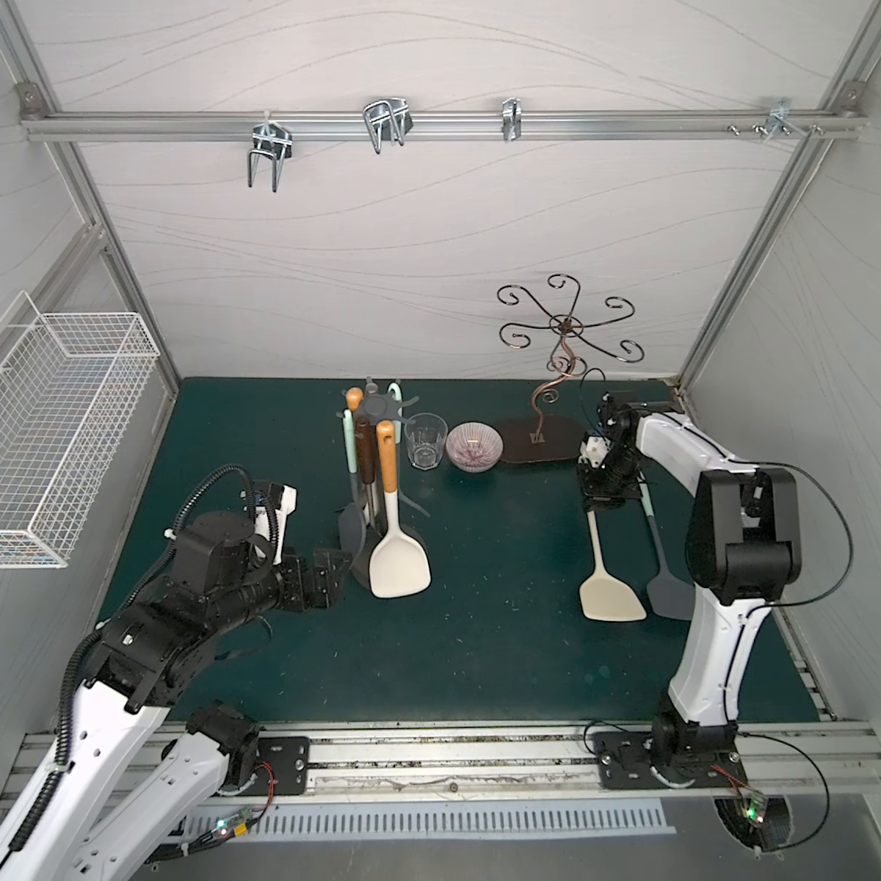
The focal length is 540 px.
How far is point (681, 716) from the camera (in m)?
0.655
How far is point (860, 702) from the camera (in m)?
0.803
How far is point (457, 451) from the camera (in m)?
1.087
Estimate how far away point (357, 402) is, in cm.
65.5
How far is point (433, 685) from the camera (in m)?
0.821
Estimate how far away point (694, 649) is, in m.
0.636
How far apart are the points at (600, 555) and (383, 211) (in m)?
0.711
